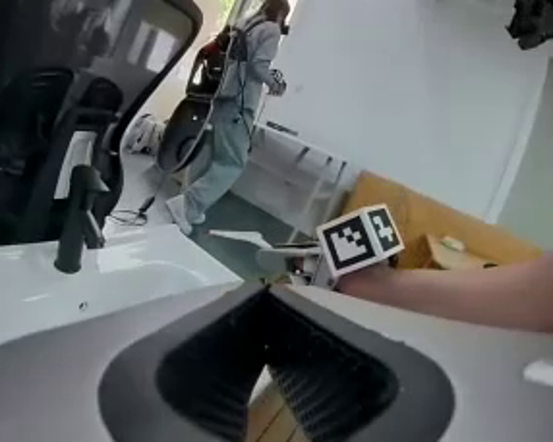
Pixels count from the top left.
Q: Need the closer of the point at (441, 91) and the point at (223, 269) to the camera. Return JSON.
A: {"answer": "point at (223, 269)"}
Q: What's the camera depth reading for the point at (273, 159)? In metres, please. A rough figure will do. Return JSON.
A: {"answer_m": 2.6}
Q: What's the straight distance from the point at (441, 91) over to the point at (383, 174)? In metres, please. A rough figure will do. Return JSON.
A: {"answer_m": 0.9}
Q: Please tell me whether the point at (383, 174) or the point at (116, 6) is farther from the camera. Return JSON.
A: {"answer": "point at (383, 174)"}
Q: Tell me the distance between the camera and the point at (329, 178). In metres, please. A rough figure will do. Return JSON.
A: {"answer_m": 2.3}
Q: How far is the point at (304, 203) from where the picture was taken? In metres, please. A rough figure will do. Return JSON.
A: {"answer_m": 2.6}
